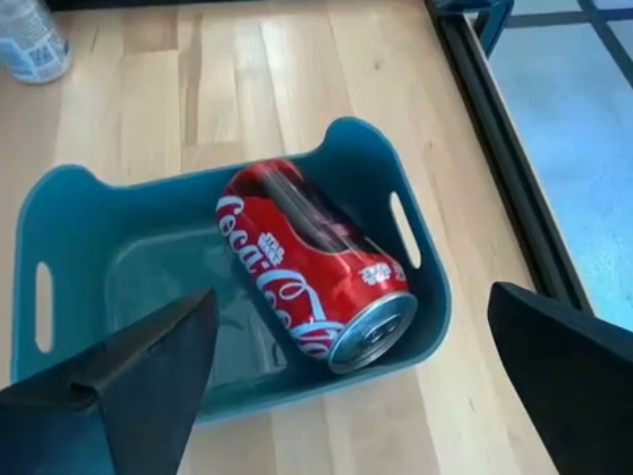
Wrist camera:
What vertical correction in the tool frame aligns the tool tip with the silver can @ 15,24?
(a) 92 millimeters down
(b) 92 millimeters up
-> (b) 92 millimeters up
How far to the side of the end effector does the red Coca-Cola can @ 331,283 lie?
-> 3 millimeters left
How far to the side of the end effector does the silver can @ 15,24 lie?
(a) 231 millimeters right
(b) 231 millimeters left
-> (b) 231 millimeters left
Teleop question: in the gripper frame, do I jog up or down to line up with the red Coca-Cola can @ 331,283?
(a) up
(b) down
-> (b) down
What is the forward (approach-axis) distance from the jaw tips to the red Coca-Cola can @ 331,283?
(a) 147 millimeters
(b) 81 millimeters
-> (b) 81 millimeters
